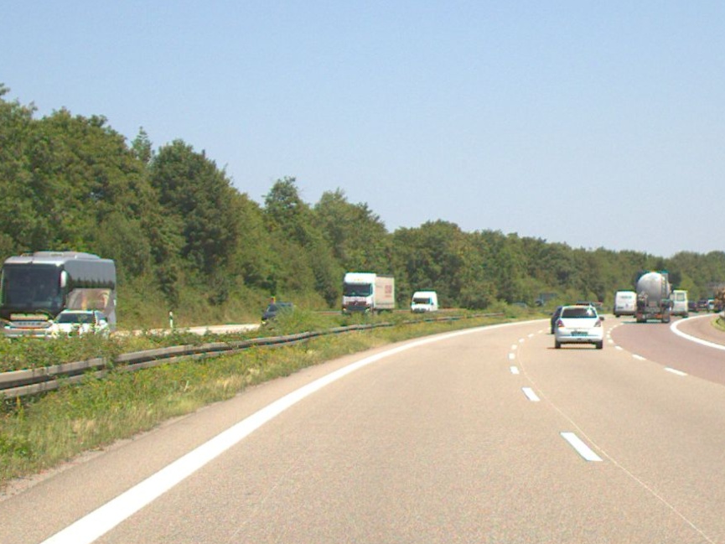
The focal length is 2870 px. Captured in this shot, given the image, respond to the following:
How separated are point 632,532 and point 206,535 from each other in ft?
9.24

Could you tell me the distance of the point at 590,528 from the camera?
64.1 ft

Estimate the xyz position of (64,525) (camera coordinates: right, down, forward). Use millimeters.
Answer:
(-2018, 1706, 19497)

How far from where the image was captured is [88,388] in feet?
122

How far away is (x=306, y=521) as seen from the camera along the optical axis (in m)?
19.8

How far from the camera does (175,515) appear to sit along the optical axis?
20.4 m

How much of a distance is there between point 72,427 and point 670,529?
12.8 meters

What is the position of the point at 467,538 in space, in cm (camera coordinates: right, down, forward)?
(68, 172, 1865)

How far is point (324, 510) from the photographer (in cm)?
2071

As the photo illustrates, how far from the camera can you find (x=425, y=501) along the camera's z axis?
21.8 metres

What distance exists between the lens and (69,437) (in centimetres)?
2971

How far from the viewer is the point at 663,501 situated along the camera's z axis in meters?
21.9

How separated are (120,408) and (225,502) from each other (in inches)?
611

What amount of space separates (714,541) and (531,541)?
1.17 m

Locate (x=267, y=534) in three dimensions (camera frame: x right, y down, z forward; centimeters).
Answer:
(-62, 171, 1884)

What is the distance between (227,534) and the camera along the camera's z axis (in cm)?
1880
